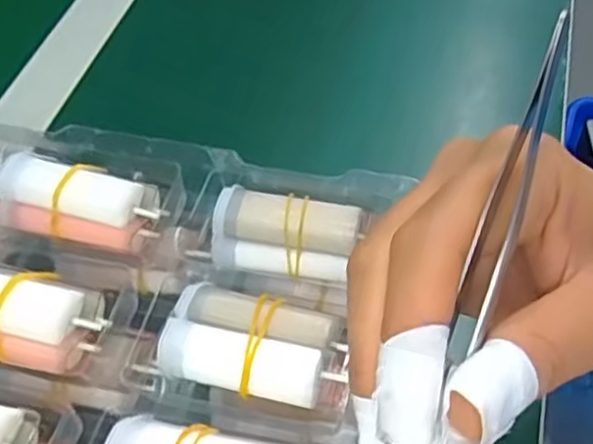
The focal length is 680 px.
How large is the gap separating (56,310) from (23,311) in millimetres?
12

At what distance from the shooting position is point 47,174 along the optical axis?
1.007 ft

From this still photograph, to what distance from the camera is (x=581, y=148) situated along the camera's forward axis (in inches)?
26.95

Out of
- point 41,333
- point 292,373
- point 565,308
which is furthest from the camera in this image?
point 41,333

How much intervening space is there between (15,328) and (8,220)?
5.8cm

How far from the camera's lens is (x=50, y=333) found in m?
0.276

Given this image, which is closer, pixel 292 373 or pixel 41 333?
pixel 292 373

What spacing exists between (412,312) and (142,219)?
0.599ft

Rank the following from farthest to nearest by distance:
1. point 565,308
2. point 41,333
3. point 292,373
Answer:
point 41,333 → point 292,373 → point 565,308

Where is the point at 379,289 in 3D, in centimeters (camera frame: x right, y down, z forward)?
(2.1, 1.6, 16.4)

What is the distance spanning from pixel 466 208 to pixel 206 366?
0.137 m

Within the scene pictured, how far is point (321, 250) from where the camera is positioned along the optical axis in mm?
278

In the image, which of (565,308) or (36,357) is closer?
(565,308)

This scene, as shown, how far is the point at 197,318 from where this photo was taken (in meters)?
0.264

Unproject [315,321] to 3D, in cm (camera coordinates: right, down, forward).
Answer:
(0.8, 3.6, 25.4)

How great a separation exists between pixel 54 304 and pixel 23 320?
12 mm

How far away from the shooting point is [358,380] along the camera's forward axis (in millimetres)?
165

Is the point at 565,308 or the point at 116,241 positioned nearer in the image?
the point at 565,308

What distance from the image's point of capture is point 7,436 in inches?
10.19

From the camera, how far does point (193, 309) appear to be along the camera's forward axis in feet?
0.873

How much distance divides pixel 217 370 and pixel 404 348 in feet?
0.408

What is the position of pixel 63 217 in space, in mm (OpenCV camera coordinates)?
(-96, -4, 305)

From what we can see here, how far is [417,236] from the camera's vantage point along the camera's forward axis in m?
0.154
